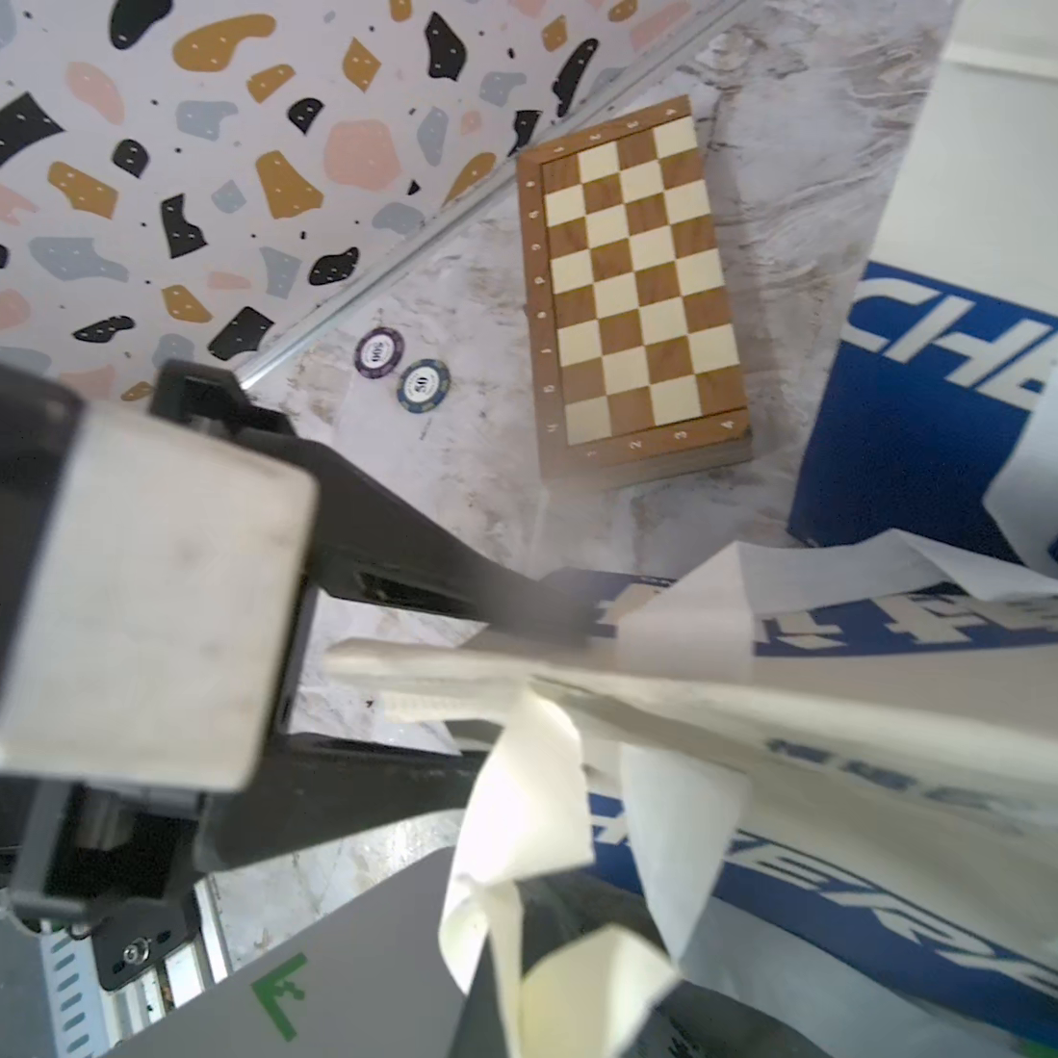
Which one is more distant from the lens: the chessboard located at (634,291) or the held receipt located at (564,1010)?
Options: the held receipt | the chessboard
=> the chessboard
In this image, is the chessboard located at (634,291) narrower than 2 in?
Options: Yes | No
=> No
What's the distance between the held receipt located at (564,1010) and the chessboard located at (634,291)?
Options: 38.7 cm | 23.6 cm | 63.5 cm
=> 38.7 cm
